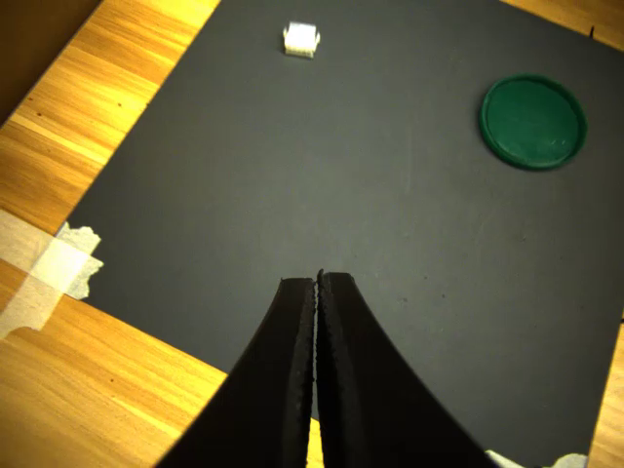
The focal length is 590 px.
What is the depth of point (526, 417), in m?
0.337
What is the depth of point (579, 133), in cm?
39.5
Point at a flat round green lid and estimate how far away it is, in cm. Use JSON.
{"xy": [533, 121], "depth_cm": 39.7}
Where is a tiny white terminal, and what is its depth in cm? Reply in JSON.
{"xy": [300, 40], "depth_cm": 40.5}
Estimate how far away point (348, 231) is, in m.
0.371
